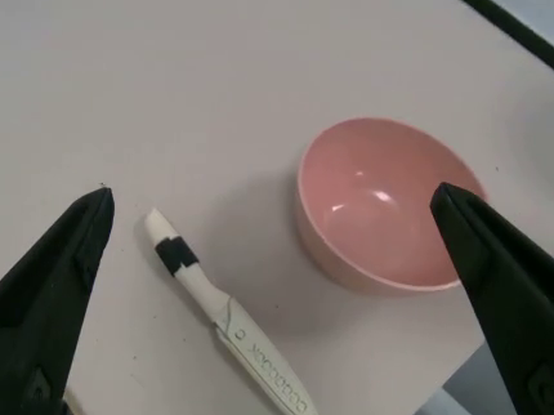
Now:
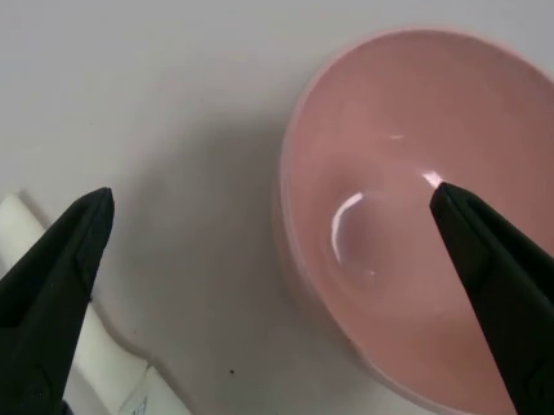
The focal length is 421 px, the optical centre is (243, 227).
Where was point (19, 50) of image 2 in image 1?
[147, 139]
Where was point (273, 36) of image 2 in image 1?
[286, 128]
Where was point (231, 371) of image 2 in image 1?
[274, 304]
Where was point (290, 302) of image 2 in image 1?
[306, 268]
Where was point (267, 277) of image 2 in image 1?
[292, 255]
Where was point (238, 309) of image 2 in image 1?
[277, 271]
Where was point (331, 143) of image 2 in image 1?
[323, 178]
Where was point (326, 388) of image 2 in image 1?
[331, 315]
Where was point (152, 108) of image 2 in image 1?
[220, 167]
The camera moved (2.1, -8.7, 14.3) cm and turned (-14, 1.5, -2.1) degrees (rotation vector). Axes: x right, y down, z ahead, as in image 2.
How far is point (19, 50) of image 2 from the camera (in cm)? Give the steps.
Same point in image 1: (147, 139)
Lens distortion: small
Without the rotation = (147, 139) rotated by (14, -1.5, 2.1) degrees = (132, 18)
Shift in x = 132 - 19 = 113 px
Pixels from centre = 132 - 243 = -111 px
Depth = (focal length * move right - pixels from centre * move ahead) / shift = (421 * 2.1 - (-111) * 14.3) / 113 = (884.1 - (-1587.3)) / 113 = 2471.4 / 113 = 21.9 cm
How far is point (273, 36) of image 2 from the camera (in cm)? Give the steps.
Same point in image 1: (286, 128)
Lens distortion: small
Without the rotation = (286, 128) rotated by (14, -1.5, 2.1) degrees = (284, 12)
Shift in y = 12 - 36 = -24 px
Pixels from centre = 12 - 227 = -215 px
Depth = (focal length * move down - pixels from centre * move ahead) / shift = (421 * (-8.7) - (-215) * 14.3) / (-24) = (-3662.7 - (-3074.5)) / (-24) = -588.2 / (-24) = 24.5 cm
